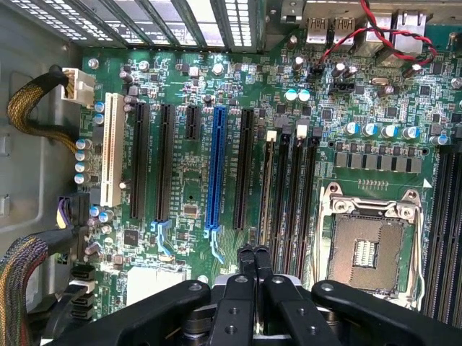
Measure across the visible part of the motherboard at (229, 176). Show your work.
Physical size: about 27.2 cm
Edges: (76, 181), (437, 171)
Apparent size = sqrt((437 - 76)^2 + (181 - 171)^2) = 361 px
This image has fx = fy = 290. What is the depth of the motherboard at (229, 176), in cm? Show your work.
Distance from the camera = focal length * physical size / apparent size = 290 * 27.2 / 361 = 21.9 cm
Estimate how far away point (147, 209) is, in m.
0.227
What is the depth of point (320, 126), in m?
0.209
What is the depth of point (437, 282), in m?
0.206
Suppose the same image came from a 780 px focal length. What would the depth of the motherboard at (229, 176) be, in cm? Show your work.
Distance from the camera = focal length * physical size / apparent size = 780 * 27.2 / 361 = 58.8 cm
